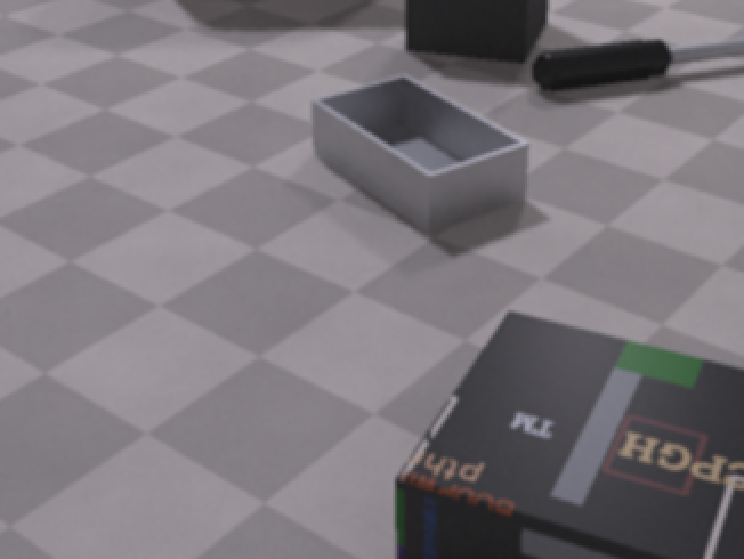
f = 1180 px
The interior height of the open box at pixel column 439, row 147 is 2 cm.
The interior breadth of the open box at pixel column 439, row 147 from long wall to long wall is 3 cm.
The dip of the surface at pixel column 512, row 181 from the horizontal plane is 90°.
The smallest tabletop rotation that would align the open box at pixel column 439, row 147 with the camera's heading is 33°.
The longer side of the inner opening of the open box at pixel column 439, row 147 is 6 cm.
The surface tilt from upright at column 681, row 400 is 90°.
